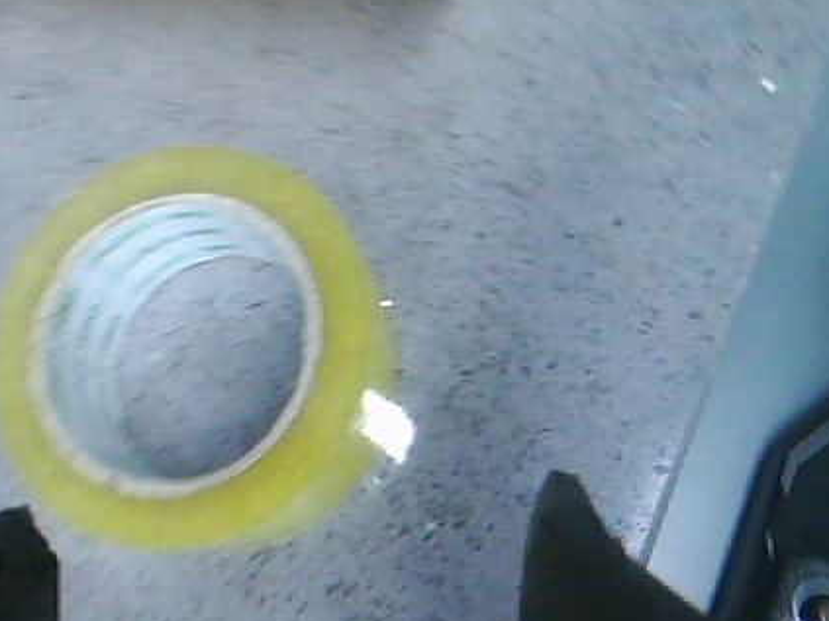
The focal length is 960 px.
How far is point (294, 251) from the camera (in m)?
0.25
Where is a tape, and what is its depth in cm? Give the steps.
Position in the image: (175, 208)
Opposite edges: (122, 165), (247, 542)
Apparent span = √((247 − 122)² + (542 − 165)²) = 397 px
Real span ≈ 11.0 cm
Distance = focal length × real span / apparent span = 960 × 11.0 / 397 = 26.6 cm
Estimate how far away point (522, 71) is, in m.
0.30
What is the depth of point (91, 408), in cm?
29.0
